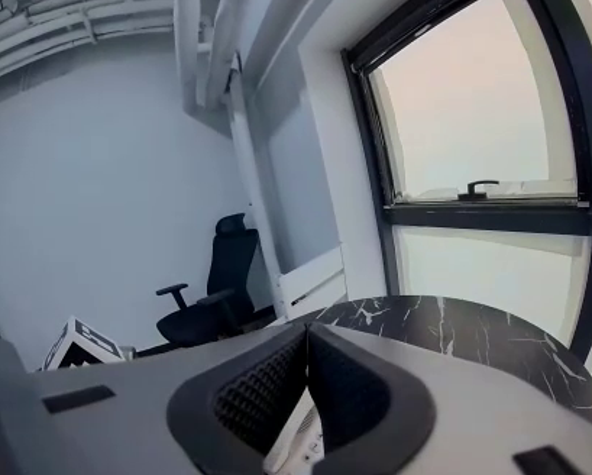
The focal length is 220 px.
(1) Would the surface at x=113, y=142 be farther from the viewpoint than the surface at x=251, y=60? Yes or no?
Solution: yes
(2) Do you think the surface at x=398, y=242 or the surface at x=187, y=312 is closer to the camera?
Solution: the surface at x=398, y=242
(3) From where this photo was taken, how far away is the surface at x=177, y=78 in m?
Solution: 1.61 m
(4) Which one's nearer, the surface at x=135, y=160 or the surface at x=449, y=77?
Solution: the surface at x=449, y=77
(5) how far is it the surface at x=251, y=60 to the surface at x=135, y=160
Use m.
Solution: 1.25 m
